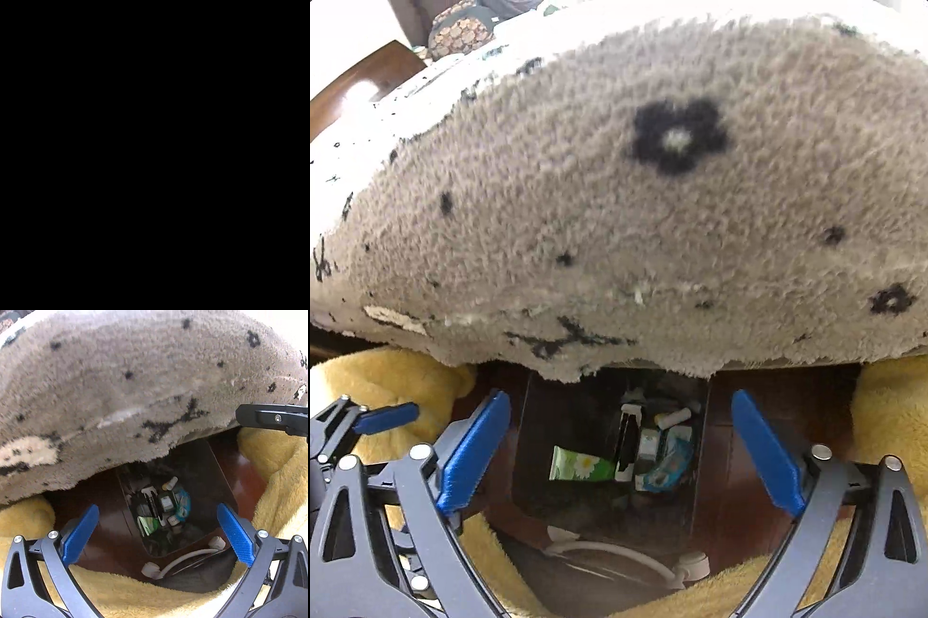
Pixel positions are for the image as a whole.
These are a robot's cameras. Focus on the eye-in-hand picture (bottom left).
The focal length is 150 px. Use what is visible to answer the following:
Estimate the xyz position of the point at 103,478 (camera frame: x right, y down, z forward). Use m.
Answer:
(-0.165, 0.047, 0.456)

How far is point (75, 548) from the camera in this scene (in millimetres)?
66

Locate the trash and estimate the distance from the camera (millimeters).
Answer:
[166, 506], 436 millimeters

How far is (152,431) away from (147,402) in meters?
0.05

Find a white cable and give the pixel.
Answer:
(185,555)

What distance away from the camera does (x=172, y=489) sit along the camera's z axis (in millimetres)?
453

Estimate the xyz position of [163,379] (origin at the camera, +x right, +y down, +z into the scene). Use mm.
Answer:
(8, -76, 115)

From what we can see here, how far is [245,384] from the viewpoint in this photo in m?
0.15

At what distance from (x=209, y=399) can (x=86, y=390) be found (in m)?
0.14

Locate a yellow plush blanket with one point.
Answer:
(284, 476)

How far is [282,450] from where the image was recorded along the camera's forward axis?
0.874ft

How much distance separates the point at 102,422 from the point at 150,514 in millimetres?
352

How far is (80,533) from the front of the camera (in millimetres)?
77

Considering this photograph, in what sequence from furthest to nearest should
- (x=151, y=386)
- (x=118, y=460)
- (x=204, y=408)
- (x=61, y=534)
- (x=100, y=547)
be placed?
(x=100, y=547) > (x=118, y=460) > (x=204, y=408) > (x=151, y=386) > (x=61, y=534)

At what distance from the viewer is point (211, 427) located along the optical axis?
22.6cm

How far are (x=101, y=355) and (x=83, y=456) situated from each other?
117mm

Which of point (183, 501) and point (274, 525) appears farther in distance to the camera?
point (183, 501)

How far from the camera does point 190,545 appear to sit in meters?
0.38

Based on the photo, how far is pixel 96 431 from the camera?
0.14 m

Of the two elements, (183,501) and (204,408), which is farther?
(183,501)

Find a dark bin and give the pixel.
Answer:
(220, 489)
